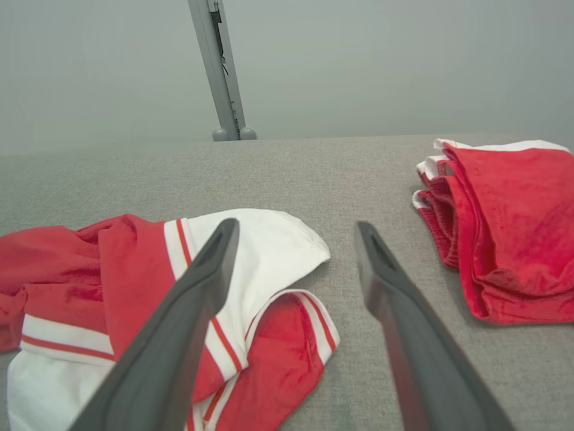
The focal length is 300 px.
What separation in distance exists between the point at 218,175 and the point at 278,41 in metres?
0.39

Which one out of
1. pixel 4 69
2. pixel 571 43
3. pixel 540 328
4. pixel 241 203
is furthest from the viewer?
pixel 4 69

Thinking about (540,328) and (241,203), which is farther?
(241,203)

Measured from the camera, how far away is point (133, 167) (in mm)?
376

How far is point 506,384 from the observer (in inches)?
6.25

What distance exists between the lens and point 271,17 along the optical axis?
54.5cm

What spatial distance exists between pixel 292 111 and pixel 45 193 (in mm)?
487

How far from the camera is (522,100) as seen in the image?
23.12 inches

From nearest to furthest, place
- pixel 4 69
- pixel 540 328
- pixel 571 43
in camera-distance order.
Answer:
pixel 540 328
pixel 571 43
pixel 4 69

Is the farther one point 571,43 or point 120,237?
point 571,43

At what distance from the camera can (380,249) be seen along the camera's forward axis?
0.09 meters

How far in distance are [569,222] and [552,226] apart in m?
0.02

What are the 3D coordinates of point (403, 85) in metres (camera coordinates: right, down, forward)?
(0.245, -0.276, 0.599)

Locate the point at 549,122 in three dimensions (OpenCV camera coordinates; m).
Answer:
(0.587, -0.209, 0.608)

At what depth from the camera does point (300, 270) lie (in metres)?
0.20

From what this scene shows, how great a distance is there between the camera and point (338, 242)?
0.24 metres

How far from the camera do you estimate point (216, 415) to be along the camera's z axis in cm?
15.7

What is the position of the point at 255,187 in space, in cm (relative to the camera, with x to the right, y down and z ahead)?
(-3.4, -3.0, 31.3)

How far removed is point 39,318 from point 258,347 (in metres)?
0.13

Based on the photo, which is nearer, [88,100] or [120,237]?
[120,237]

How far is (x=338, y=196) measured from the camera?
0.29 metres

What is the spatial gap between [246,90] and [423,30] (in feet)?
1.23

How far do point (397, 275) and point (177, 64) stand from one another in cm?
69.2
